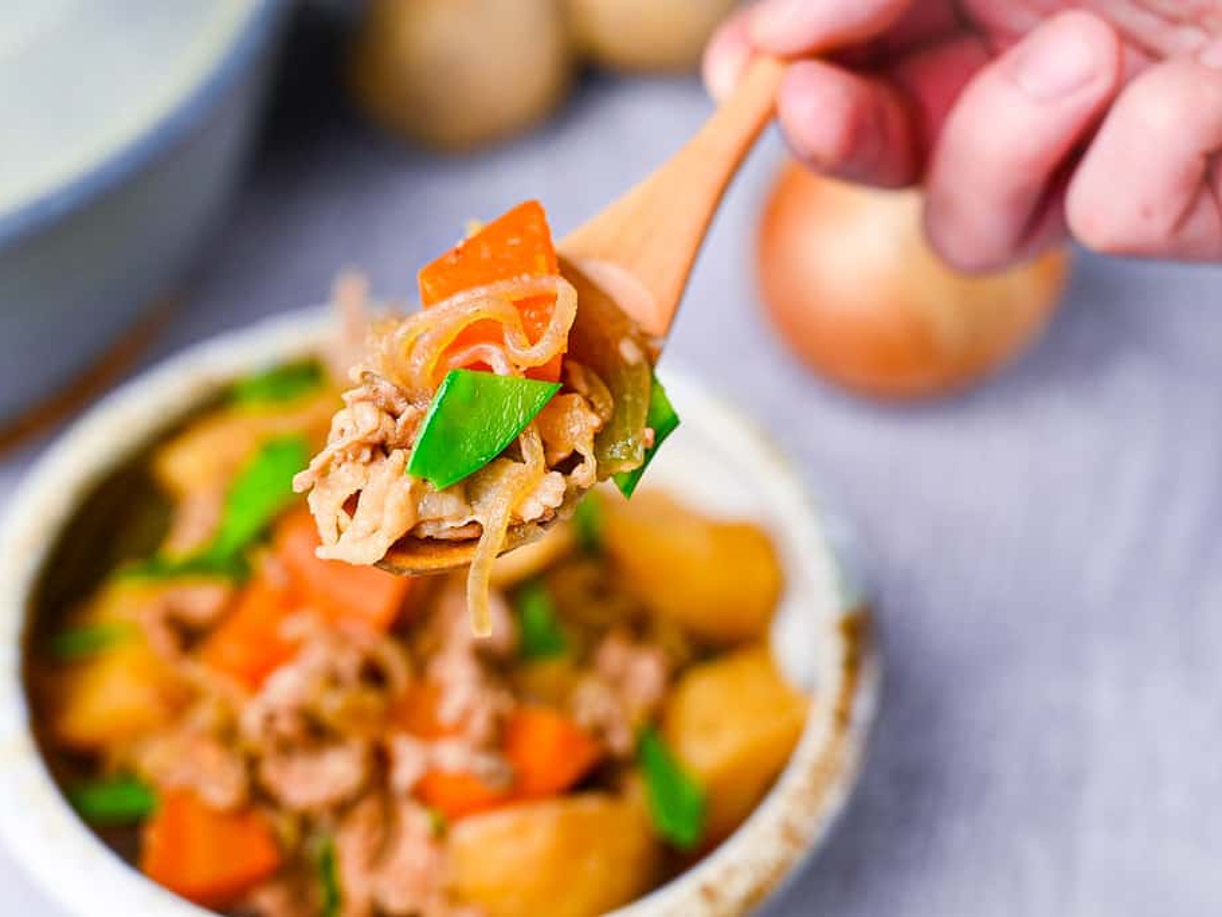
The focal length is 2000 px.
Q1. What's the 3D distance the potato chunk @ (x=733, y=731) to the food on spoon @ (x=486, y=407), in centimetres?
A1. Approximately 10.8cm

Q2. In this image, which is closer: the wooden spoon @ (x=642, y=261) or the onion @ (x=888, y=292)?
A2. The wooden spoon

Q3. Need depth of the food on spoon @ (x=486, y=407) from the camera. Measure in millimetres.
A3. Approximately 331mm

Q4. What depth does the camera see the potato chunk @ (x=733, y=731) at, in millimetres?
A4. Approximately 404mm

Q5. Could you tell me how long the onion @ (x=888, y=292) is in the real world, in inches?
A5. Approximately 2.8in

